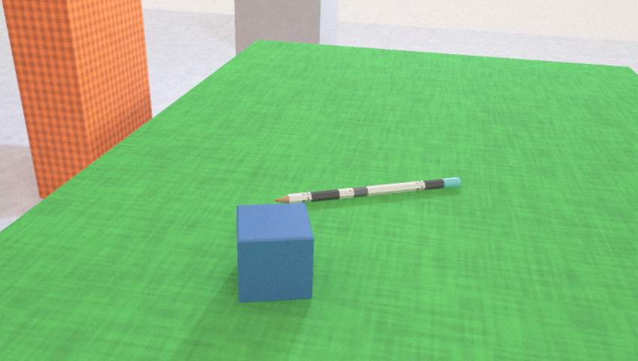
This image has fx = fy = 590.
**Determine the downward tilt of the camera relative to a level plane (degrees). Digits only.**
25

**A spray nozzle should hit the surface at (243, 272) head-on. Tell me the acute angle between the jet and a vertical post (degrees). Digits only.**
90

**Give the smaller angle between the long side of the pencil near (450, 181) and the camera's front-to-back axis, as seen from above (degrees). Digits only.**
73

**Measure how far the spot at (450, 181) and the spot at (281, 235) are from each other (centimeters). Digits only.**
19.5

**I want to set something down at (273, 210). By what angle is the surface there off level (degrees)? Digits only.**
0

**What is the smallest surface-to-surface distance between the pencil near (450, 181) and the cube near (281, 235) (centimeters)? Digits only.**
7.2

